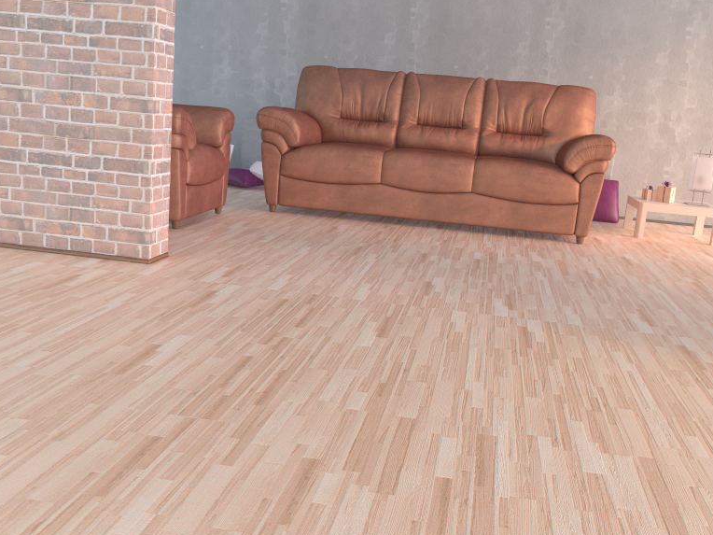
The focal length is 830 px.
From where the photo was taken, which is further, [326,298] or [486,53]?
[486,53]

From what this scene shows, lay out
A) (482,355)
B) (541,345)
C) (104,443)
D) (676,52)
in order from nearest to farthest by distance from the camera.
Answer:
(104,443)
(482,355)
(541,345)
(676,52)

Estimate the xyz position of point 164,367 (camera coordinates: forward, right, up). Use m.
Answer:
(2.14, -0.50, -0.26)

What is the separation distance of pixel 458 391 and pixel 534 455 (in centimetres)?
40

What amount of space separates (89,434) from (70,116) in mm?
2000

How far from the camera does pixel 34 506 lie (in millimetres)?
1385

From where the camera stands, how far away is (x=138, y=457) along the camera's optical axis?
1.60m

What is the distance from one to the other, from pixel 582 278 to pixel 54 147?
2.40 meters

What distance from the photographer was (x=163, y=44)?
3.33 metres

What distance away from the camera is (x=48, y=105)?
336 centimetres

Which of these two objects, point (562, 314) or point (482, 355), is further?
point (562, 314)

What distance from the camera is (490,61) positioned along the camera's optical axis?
656 cm

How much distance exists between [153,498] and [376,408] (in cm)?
66

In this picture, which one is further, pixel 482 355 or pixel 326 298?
pixel 326 298

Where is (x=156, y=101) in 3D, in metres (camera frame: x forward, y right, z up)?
(3.31, -0.79, 0.66)

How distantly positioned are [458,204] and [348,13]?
2408mm

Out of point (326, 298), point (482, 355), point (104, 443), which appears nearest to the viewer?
point (104, 443)

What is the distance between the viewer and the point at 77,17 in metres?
3.27

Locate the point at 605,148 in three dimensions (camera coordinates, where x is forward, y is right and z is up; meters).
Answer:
(4.85, 1.46, 0.69)

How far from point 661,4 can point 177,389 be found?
5575mm

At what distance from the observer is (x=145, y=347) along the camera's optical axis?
2293 millimetres

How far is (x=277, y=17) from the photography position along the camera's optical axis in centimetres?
677

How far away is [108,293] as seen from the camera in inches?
113
